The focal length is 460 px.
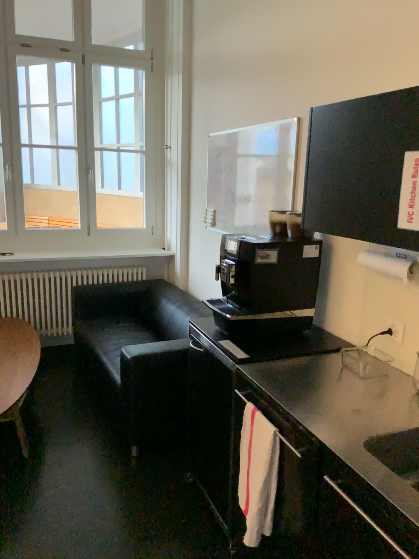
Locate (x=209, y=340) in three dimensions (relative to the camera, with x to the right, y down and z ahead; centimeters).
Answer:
(0, 32, 221)

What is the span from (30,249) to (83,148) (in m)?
1.03

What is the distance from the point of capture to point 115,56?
4191 millimetres

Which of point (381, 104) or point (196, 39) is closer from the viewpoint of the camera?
point (381, 104)

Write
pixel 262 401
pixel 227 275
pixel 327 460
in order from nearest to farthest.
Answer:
pixel 327 460, pixel 262 401, pixel 227 275

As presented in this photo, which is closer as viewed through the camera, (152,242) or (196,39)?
(196,39)

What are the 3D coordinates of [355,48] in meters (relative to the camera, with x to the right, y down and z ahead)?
(0.62, -0.95, 1.94)

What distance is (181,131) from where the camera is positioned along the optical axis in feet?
12.9

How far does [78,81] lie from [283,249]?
2.95m

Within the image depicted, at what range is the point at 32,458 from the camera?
8.59 feet

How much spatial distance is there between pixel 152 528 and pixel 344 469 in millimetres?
1289

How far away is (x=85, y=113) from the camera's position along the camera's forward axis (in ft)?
13.4

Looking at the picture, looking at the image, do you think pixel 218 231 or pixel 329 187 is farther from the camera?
pixel 218 231

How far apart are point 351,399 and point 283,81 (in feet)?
5.65

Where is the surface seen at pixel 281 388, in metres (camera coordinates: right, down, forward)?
(0.26, 0.41, 1.63)

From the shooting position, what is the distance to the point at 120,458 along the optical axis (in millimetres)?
2664

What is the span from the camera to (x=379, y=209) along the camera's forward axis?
1.40 m

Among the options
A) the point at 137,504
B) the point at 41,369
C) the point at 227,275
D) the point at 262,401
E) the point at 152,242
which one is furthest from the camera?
the point at 152,242

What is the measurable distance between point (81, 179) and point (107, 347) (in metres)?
1.73

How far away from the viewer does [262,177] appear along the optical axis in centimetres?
270

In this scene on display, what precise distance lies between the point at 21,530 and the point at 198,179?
2680 millimetres

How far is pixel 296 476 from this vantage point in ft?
4.84

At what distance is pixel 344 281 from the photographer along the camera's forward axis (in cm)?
209
